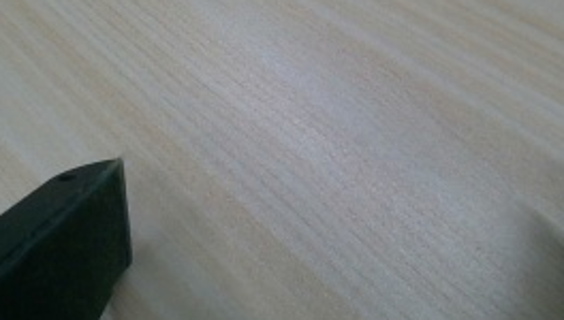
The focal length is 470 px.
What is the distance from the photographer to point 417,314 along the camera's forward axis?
94 millimetres

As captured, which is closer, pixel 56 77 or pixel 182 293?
pixel 182 293

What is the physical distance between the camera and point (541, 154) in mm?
107

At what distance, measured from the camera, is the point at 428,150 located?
109 millimetres

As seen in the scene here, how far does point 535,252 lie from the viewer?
97 mm

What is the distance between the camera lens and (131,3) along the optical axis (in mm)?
132

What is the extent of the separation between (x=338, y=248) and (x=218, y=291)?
0.027 m

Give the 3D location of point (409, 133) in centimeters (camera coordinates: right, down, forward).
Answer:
(3.1, -0.6, 11.1)

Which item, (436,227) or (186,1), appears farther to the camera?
(186,1)

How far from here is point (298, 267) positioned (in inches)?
3.89

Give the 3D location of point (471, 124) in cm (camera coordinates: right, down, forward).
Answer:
(4.6, -0.9, 11.1)

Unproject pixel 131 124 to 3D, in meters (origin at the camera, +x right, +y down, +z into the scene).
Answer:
(-0.037, -0.009, 0.115)

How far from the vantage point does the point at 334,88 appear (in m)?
0.117

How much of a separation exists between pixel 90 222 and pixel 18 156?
0.053 m

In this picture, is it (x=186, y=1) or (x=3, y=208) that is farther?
(x=186, y=1)

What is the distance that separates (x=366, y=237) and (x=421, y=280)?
0.047ft

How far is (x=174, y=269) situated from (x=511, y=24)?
0.354ft

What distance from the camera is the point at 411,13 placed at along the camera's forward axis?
0.126m

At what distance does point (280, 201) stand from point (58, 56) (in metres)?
0.073

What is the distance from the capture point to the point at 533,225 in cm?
10.0

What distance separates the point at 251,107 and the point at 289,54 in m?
0.019
